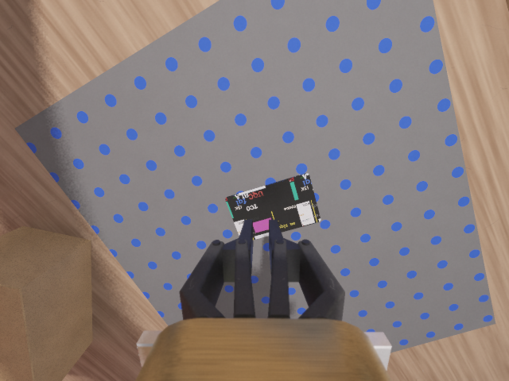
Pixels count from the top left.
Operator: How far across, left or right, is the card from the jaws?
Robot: right: 1.6 cm
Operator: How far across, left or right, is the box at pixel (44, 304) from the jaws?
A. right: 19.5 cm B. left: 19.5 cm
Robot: B
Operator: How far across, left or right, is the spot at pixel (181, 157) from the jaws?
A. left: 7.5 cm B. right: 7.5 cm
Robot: A
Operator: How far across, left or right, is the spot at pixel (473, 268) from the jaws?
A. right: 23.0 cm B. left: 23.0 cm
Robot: A
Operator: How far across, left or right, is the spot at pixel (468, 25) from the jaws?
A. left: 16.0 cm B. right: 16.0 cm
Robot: B
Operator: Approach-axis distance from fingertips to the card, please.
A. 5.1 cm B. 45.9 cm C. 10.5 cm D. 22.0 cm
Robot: A
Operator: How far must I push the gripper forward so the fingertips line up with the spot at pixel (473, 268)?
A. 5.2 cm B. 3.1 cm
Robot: A
